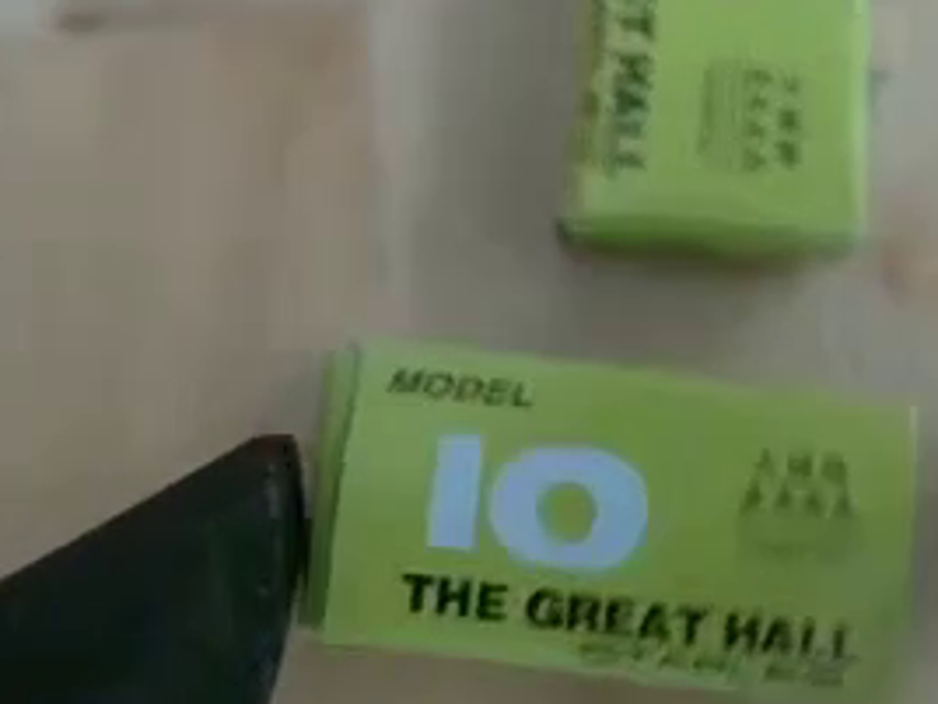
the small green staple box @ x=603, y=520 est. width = 2.6 cm
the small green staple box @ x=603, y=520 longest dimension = 5.2 cm
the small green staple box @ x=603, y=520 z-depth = 9.9 cm
